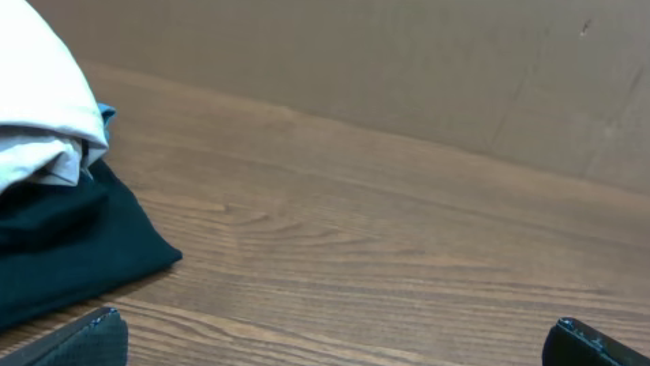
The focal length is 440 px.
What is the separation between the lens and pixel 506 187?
555mm

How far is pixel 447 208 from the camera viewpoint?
1.570ft

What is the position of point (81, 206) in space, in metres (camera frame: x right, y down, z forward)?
(-0.148, 0.014, 0.273)

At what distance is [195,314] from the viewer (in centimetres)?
29.4

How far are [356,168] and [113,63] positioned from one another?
36.4 cm

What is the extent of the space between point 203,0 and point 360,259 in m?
0.388

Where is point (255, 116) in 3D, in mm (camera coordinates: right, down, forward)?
(-88, -85, 569)

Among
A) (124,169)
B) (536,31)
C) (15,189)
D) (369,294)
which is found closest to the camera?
(15,189)

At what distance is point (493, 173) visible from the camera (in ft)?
1.910

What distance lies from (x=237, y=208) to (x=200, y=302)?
0.371 ft

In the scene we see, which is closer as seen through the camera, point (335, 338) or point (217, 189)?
point (335, 338)

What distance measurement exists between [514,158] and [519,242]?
217 mm

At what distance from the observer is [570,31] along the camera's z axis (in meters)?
0.543

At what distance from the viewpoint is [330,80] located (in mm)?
595

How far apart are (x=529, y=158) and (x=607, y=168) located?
11.7 cm

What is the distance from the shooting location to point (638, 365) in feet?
0.226

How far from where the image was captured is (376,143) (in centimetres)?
58.1

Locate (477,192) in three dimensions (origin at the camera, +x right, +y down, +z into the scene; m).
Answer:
(0.184, 0.012, 0.528)

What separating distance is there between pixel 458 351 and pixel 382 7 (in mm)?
411

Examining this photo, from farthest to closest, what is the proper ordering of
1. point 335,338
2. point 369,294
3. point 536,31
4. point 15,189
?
point 536,31
point 369,294
point 335,338
point 15,189

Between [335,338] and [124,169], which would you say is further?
[124,169]

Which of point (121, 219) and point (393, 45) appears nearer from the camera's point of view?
point (121, 219)

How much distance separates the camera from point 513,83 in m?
0.579
